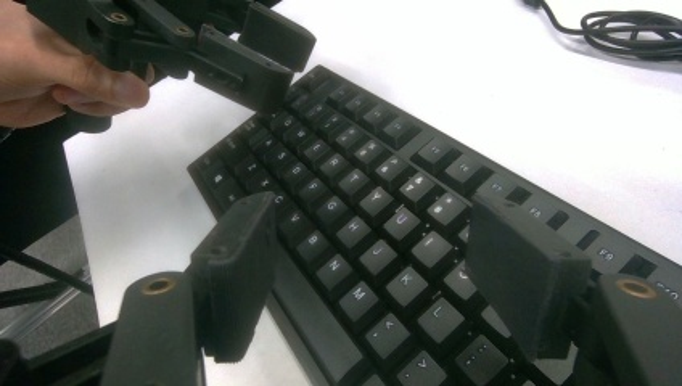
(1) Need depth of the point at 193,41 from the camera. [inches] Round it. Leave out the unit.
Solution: 6
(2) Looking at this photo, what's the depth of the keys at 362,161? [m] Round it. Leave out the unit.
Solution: 0.19
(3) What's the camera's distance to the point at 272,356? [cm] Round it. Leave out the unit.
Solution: 17
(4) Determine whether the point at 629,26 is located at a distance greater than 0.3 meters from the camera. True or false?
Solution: false
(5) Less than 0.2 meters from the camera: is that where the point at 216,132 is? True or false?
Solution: false
